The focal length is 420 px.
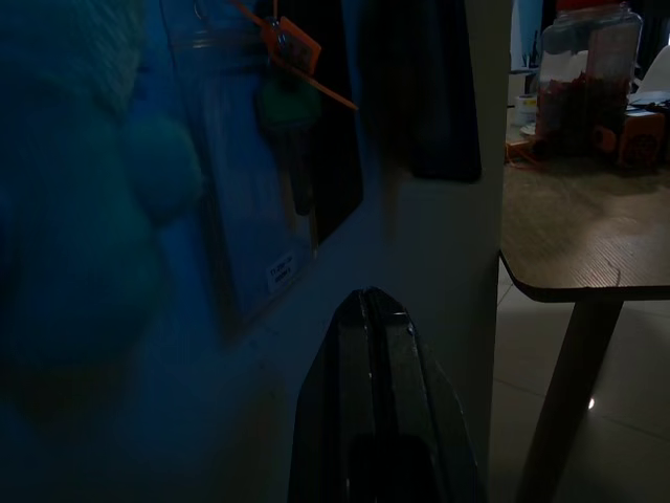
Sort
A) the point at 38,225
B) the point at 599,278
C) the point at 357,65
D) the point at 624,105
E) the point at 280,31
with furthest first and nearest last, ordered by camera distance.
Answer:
1. the point at 624,105
2. the point at 599,278
3. the point at 357,65
4. the point at 280,31
5. the point at 38,225

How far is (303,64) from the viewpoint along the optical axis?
0.133 metres

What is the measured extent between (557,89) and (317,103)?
78.2cm

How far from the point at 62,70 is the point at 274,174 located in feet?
0.290

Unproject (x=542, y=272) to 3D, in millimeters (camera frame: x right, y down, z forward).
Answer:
(208, 19, 416)

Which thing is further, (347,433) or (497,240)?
(497,240)

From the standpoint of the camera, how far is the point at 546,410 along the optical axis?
1.967 feet

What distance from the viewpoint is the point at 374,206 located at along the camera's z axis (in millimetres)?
239

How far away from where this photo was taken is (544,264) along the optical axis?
431 millimetres

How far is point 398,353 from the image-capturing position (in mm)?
77

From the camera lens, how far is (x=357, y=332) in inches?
3.24

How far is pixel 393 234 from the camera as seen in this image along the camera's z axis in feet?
0.871

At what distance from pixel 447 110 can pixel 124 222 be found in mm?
190

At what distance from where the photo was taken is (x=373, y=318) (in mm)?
84

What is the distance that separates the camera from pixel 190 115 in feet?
0.383

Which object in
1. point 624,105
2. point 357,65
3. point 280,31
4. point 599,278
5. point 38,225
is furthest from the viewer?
point 624,105

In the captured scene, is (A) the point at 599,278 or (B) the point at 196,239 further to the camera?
(A) the point at 599,278

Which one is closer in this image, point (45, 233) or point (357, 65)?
point (45, 233)

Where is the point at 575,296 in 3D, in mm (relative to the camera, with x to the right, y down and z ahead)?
(227, 40, 393)

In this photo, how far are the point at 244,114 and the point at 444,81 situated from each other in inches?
4.95

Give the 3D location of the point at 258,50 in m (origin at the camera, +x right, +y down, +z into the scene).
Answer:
(-0.024, -0.065, 0.134)

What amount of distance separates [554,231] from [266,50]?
18.18 inches
